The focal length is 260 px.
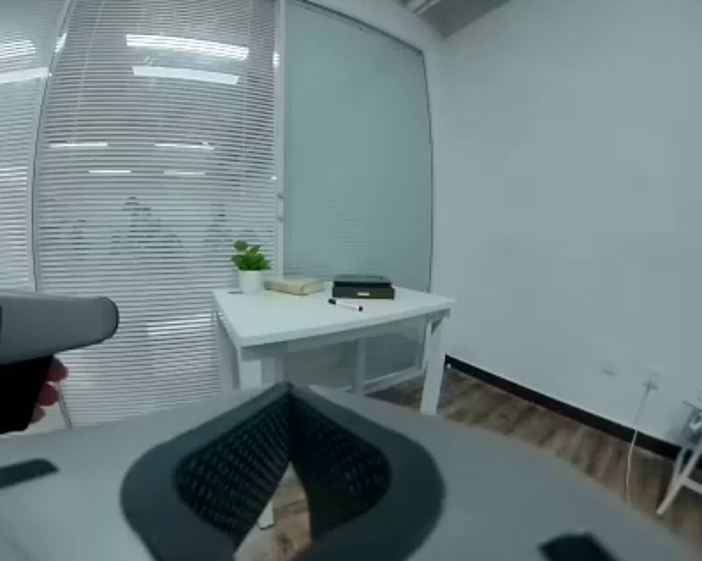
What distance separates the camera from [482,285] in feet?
5.37

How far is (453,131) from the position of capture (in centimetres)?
165.8

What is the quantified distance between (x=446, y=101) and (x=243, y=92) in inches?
56.80

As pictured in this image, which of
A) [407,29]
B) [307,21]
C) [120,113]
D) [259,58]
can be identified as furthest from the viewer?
[407,29]

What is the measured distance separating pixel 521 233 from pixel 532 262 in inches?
7.04

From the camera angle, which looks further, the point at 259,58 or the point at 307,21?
the point at 307,21

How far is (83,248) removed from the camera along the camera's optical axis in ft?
2.31

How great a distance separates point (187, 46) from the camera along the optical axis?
77.1 centimetres

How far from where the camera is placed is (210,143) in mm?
932

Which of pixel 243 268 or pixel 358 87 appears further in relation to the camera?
pixel 358 87

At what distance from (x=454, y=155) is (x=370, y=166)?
0.68m

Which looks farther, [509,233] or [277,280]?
[509,233]

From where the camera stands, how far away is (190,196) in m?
0.93

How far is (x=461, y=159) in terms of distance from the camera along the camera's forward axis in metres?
1.64

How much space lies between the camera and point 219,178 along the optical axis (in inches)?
38.60

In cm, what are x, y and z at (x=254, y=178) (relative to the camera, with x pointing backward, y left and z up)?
(-107.0, 42.2, 45.4)

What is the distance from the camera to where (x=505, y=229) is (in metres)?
1.50

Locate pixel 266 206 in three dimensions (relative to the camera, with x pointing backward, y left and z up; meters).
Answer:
(-1.125, 0.377, 0.334)

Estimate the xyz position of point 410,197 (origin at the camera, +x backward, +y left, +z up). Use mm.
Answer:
(-1645, -389, 519)

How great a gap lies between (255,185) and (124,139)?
23.43 inches

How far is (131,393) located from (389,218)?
5.296 ft

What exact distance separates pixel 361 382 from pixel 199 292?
0.99 meters

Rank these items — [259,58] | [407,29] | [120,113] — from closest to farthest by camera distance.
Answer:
[120,113] → [259,58] → [407,29]
